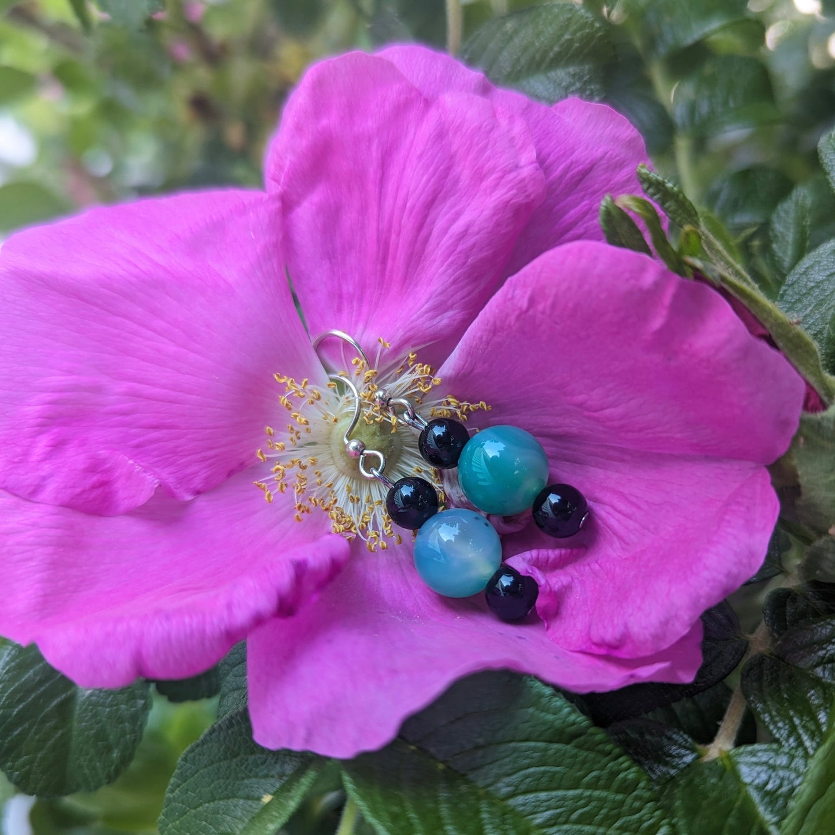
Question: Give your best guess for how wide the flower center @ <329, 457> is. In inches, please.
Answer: About 1.1 in

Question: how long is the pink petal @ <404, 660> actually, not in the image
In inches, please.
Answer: About 1.8 in

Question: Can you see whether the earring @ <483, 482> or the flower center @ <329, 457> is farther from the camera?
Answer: The flower center

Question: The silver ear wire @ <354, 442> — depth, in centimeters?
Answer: About 15.1 cm

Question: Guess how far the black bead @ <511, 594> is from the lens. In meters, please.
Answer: About 0.128 m

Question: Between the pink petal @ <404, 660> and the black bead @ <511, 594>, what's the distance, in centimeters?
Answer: About 1.5 cm

